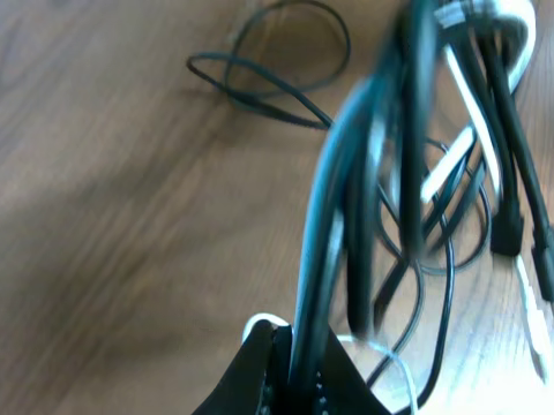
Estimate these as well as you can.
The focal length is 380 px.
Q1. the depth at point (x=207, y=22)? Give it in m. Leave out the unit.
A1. 0.424

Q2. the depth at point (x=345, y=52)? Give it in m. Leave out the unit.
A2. 0.400

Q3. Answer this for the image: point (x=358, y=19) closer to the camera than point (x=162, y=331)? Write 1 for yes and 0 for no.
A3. 0

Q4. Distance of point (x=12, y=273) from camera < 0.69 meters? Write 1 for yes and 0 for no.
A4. 1

